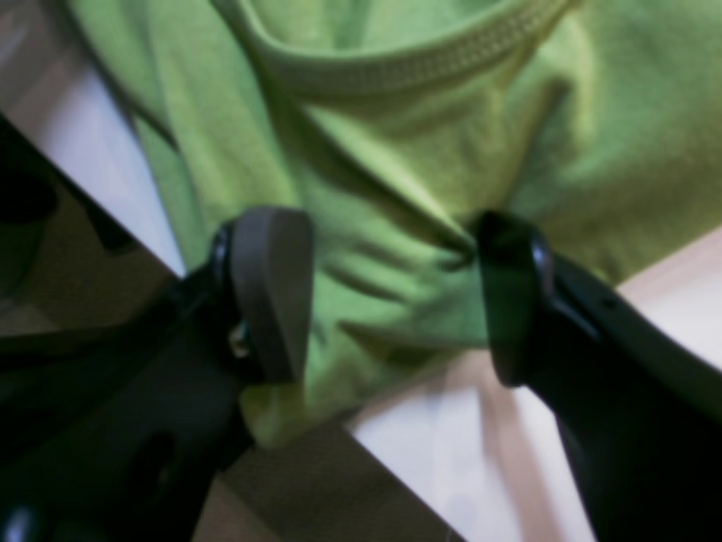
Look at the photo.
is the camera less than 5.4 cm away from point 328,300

No

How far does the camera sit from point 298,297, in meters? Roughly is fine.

0.10 m

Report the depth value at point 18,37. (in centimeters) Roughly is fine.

14 cm

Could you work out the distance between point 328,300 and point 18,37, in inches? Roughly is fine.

5 in

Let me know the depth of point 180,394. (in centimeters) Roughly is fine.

7 cm

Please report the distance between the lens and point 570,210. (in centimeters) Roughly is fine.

10 cm

